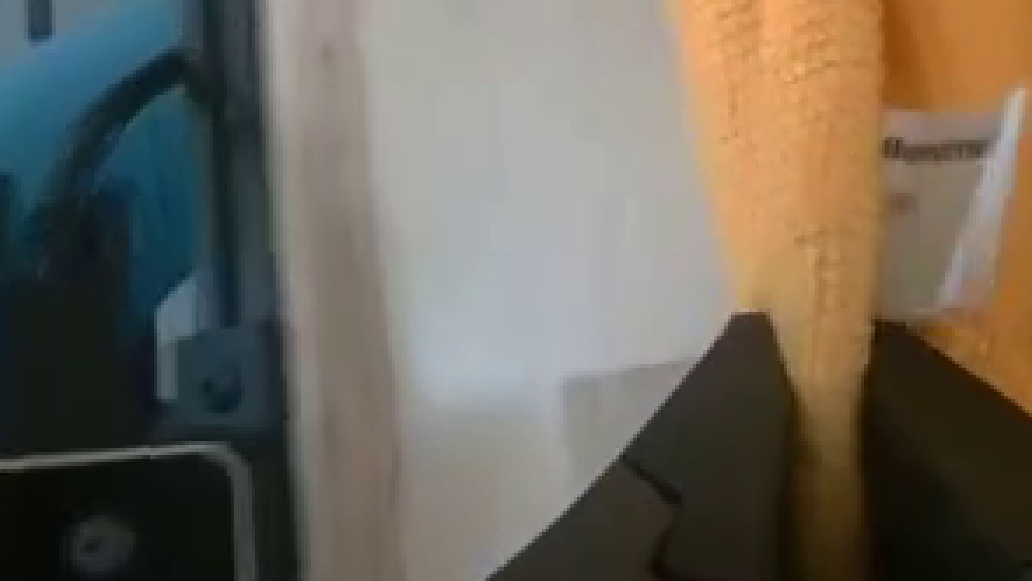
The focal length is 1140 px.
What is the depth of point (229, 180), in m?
0.189
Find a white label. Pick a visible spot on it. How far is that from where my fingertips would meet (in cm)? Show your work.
Where the fingertips would meet: at (798, 354), depth ≈ 10.9 cm
White label: at (953, 194), depth ≈ 10.3 cm
Ahead = object depth - fingertip depth = 10.3 - 10.9 = -0.6 cm
Right of the fingertips ≈ 1.4 cm
Down from the fingertips ≈ -1.5 cm
Total distance = √(ahead² + right² + down²) = √((-0.6)² + 1.4² + (-1.5)²) = 2.1 cm
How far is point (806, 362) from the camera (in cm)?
8.9
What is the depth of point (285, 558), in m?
0.163
